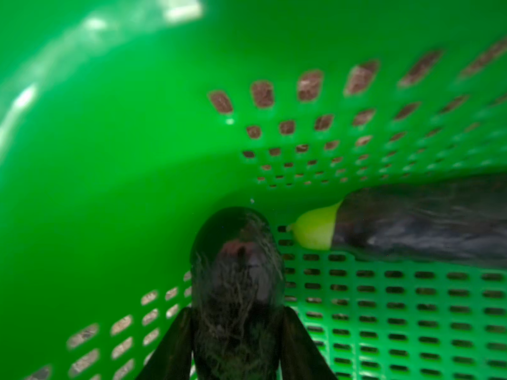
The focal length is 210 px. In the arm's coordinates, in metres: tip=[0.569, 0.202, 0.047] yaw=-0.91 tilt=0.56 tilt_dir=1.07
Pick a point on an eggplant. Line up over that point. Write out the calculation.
Eggplant: pixel (470, 220)
Spot straight below the gripper: (235, 316)
Error right in the image ≈ 0.089 m
Error up in the image ≈ 0.041 m
Image right, in the arm's axes = (cos(yaw), sin(yaw)) = (cos(-0.91), sin(-0.91)) = (0.614, -0.790)
Image up, in the arm's axes = (-sin(yaw), cos(yaw)) = (0.790, 0.614)
Move = error right × image right + error up × image up = 0.089 × (0.614, -0.790) + 0.041 × (0.790, 0.614) = (0.087, -0.045) m
Goal = tip + move = (0.569, 0.202) + (0.087, -0.045) = (0.656, 0.157) m
Length of the move = √(0.087² + (-0.045)²) = 0.098 m
Lined up already (within 0.02 m)? 0.098 ≥ 0.02, so no
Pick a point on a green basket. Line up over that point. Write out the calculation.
Green basket: pixel (267, 110)
Spot straight below the gripper: (235, 316)
Error right in the image ≈ 0.018 m
Error up in the image ≈ 0.070 m
Image right, in the arm's axes = (cos(yaw), sin(yaw)) = (cos(-0.91), sin(-0.91)) = (0.614, -0.790)
Image up, in the arm's axes = (-sin(yaw), cos(yaw)) = (0.790, 0.614)
Move = error right × image right + error up × image up = 0.018 × (0.614, -0.790) + 0.070 × (0.790, 0.614) = (0.066, 0.029) m
Goal = tip + move = (0.569, 0.202) + (0.066, 0.029) = (0.635, 0.231) m
Length of the move = √(0.066² + 0.029²) = 0.072 m
Lined up already (within 0.02 m)? 0.072 ≥ 0.02, so no
